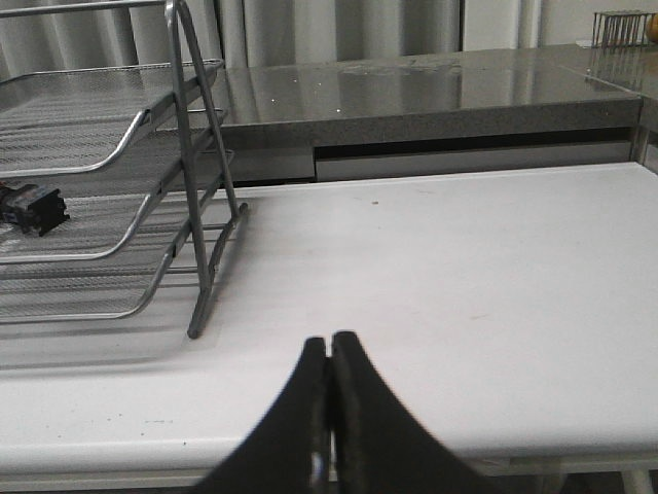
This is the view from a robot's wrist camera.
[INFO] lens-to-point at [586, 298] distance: 45.3 centimetres
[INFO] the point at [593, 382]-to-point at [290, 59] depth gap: 93.3 centimetres
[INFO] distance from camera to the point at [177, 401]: 37.3 centimetres
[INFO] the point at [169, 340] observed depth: 43.9 centimetres
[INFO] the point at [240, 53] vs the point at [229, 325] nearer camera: the point at [229, 325]
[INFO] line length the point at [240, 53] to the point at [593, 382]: 111.4 centimetres
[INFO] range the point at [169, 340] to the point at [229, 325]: 5.2 centimetres
